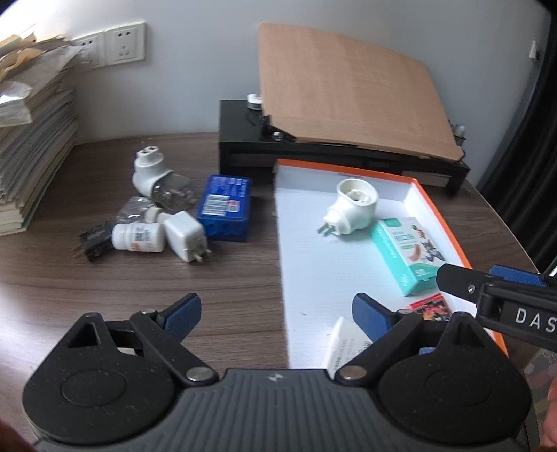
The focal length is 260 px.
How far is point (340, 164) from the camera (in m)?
0.401
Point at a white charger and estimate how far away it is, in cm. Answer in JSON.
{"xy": [186, 235], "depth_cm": 24.8}
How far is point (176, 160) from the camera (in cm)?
41.5
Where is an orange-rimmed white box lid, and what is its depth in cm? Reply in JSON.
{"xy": [325, 278], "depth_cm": 28.2}
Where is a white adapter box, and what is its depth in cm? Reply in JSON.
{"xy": [343, 344], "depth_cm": 20.1}
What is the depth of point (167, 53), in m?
0.372
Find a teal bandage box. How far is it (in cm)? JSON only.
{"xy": [407, 254], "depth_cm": 27.8}
